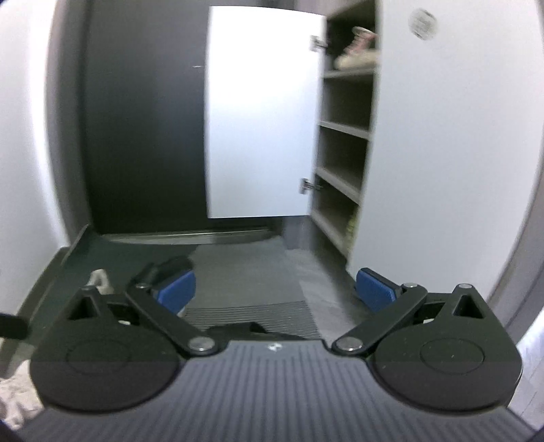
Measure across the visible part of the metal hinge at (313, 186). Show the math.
Physical span ~ 7.6 cm
Edges: (300, 185), (321, 188)
Span in pixels = sqrt((321 - 300)**2 + (188 - 185)**2) = 21 px
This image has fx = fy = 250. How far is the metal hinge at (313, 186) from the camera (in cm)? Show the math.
Distance from the camera = focal length * physical span / span in pixels = 250 * 7.6 / 21 = 90.5 cm
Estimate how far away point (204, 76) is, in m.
0.836
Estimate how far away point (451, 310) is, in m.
0.063
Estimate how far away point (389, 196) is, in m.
0.452
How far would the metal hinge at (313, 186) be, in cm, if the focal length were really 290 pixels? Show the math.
Distance from the camera = focal length * physical span / span in pixels = 290 * 7.6 / 21 = 105.0 cm
